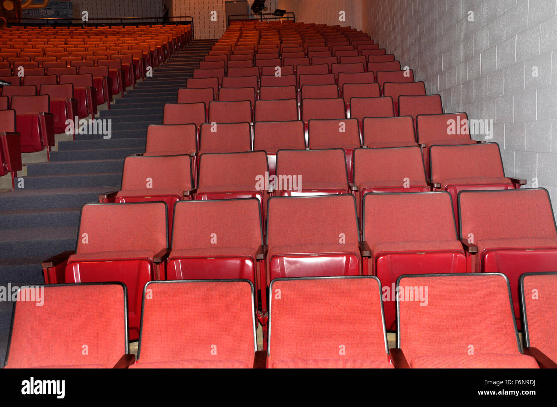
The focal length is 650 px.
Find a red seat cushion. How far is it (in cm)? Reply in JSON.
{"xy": [473, 360], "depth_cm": 249.1}
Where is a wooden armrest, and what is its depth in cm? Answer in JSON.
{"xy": [57, 259], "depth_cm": 328.7}
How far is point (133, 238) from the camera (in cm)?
359.2
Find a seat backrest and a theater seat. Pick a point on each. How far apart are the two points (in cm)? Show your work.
Seat backrest: at (326, 320), depth ≈ 263.8 cm
Theater seat: at (458, 322), depth ≈ 263.7 cm
Gap across the image ≈ 53.3 cm
Depth gap = 263.8 - 263.7 = 0.1 cm
Straight-line distance = √(gap across the image² + depth gap²) = √(53.3² + 0.1²) = 53.3 cm
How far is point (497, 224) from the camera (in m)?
3.518
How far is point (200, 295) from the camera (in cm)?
269.0
